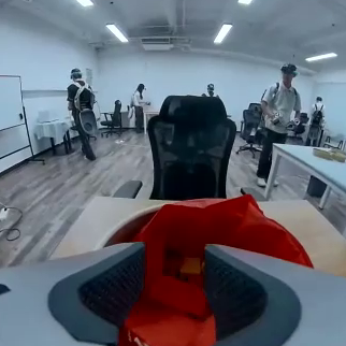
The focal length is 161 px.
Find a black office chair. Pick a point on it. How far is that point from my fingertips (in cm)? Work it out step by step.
Where the fingertips would meet: pixel (165, 243), depth ≈ 10.7 cm
Black office chair: pixel (190, 150), depth ≈ 90.9 cm
Ahead = object depth − fingertip depth = 90.9 − 10.7 = 80.2 cm
Right of the fingertips ≈ 9.3 cm
Down from the fingertips ≈ -14.8 cm
Straight-line distance = √(ahead² + right² + down²) = √(80.2² + 9.3² + (-14.8)²) = 82.1 cm
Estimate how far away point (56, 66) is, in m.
3.12
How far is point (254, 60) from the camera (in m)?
4.45
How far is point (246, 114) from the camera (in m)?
3.16
